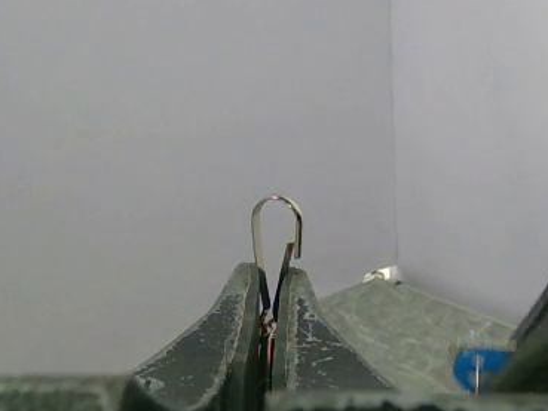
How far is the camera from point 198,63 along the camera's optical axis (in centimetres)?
71.4

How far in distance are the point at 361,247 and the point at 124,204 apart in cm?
41.0

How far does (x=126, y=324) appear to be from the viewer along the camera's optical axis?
739 millimetres

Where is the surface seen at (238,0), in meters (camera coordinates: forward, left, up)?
(0.725, 0.044, 0.253)

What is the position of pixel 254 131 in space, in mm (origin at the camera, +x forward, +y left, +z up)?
(781, 25, 99)

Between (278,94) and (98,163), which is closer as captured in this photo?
(98,163)

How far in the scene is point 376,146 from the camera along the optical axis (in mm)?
915

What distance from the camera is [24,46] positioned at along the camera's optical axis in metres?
0.602

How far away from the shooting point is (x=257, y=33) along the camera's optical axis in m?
0.750

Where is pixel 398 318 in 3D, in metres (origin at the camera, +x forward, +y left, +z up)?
(0.818, -0.178, -0.160)

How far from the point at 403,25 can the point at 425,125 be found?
15.0cm

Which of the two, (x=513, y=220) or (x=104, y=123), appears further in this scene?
(x=513, y=220)

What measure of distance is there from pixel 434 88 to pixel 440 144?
3.27 inches

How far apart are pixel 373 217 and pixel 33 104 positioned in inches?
21.34

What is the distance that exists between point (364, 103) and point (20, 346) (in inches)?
22.46

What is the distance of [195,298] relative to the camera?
789 millimetres

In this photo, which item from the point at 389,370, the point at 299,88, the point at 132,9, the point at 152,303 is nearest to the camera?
the point at 132,9

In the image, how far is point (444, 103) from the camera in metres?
0.828

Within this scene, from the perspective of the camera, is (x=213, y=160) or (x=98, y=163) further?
(x=213, y=160)

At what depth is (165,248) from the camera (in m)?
0.746

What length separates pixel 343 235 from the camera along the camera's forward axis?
0.918 m

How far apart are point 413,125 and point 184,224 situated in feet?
1.256

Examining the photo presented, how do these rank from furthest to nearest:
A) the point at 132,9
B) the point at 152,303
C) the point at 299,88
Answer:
the point at 299,88, the point at 152,303, the point at 132,9
